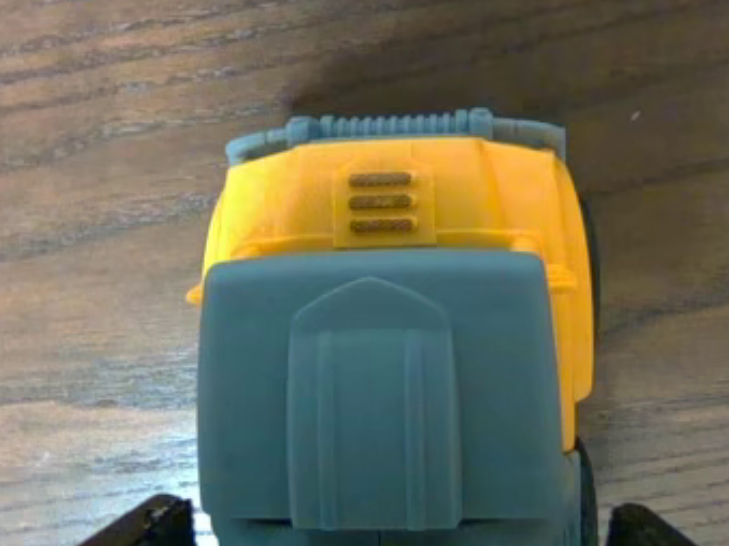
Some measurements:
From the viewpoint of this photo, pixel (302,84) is 13.9cm away.
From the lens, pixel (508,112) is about 13.5cm away.
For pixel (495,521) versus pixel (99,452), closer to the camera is pixel (495,521).
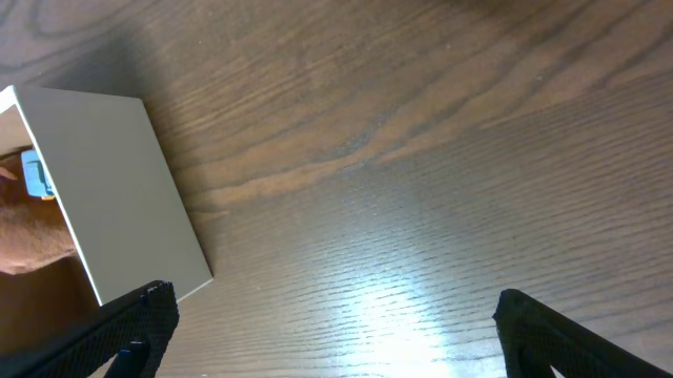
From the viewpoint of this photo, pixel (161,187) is 30.9cm away.
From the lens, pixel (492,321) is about 24.9cm away.
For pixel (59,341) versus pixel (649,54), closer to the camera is pixel (59,341).
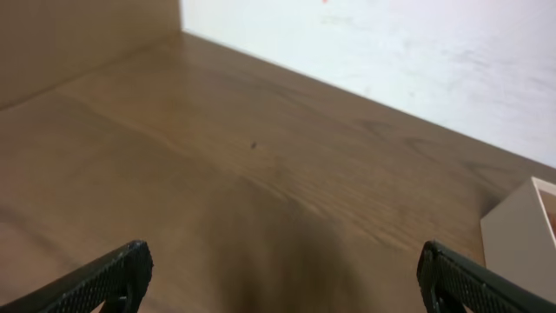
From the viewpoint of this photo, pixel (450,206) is 43.8cm away.
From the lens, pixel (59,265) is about 29.2cm away.
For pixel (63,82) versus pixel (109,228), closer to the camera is pixel (109,228).
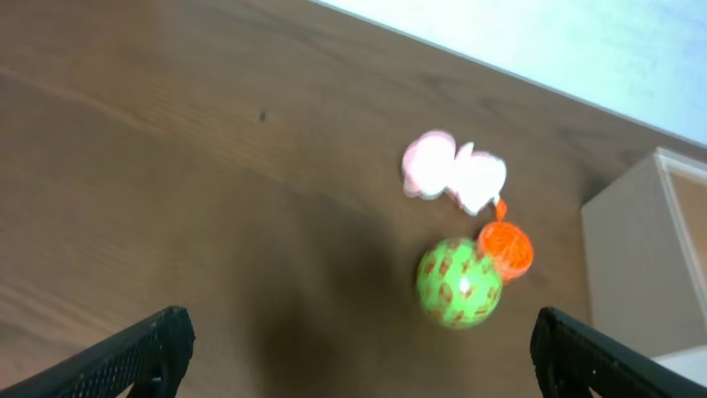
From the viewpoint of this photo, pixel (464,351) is 28.8cm away.
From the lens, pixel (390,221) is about 34.6cm away.
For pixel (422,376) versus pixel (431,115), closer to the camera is pixel (422,376).
